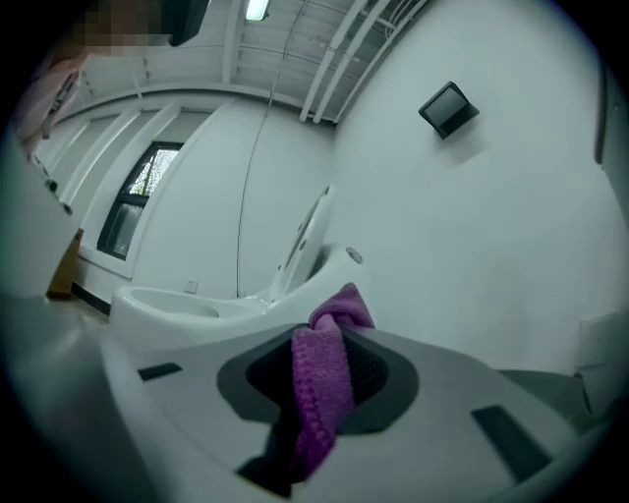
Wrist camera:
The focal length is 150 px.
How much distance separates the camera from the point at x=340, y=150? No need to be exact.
Around 1400 mm.
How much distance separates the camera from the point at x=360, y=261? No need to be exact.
Around 332 mm.
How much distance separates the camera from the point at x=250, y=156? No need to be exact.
Around 1202 mm.
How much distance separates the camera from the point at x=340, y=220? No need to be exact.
Around 1082 mm.
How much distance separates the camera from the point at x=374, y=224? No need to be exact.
Around 703 mm.
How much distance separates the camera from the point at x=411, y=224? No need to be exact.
Around 498 mm.
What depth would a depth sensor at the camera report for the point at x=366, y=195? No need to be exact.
It's roughly 827 mm from the lens.
